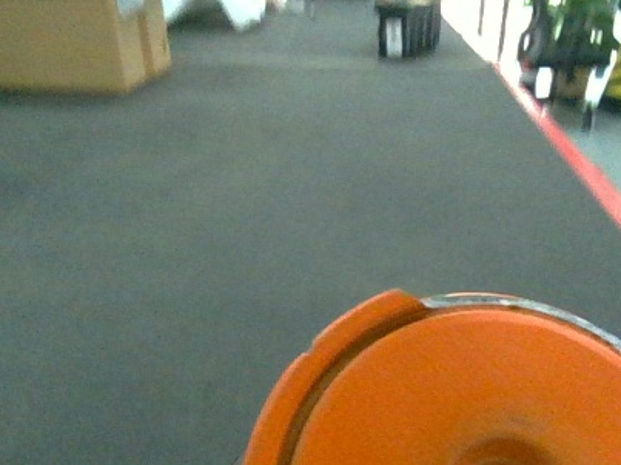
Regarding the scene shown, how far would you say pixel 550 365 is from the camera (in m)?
0.064

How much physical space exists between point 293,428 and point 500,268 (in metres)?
0.562

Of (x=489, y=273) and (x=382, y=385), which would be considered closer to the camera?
(x=382, y=385)

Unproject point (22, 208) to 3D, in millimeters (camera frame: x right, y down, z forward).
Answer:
(-330, -26, 739)

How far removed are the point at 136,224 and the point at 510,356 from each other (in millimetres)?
665

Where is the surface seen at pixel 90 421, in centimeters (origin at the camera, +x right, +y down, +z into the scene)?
(-14.6, 12.6, 40.9)

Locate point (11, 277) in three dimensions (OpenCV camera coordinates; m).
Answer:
(-0.274, 0.043, 0.586)

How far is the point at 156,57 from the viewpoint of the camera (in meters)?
1.377

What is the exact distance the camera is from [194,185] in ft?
2.622

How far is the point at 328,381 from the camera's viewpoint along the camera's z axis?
66 millimetres

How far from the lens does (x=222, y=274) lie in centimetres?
58.6

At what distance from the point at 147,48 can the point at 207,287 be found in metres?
0.905

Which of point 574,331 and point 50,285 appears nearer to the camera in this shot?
point 574,331

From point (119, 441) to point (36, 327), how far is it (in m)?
0.164

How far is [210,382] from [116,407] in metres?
0.065

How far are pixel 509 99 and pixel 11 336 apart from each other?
0.995 m

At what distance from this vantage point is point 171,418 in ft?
1.346

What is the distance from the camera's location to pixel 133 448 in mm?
387

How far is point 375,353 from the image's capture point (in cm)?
6.6

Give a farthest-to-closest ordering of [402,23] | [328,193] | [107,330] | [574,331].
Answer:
[402,23] > [328,193] > [107,330] > [574,331]

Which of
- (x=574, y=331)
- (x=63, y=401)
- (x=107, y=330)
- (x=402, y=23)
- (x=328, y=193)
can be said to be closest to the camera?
(x=574, y=331)

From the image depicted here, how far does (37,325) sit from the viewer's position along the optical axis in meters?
0.513

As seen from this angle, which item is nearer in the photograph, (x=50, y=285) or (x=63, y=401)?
(x=63, y=401)
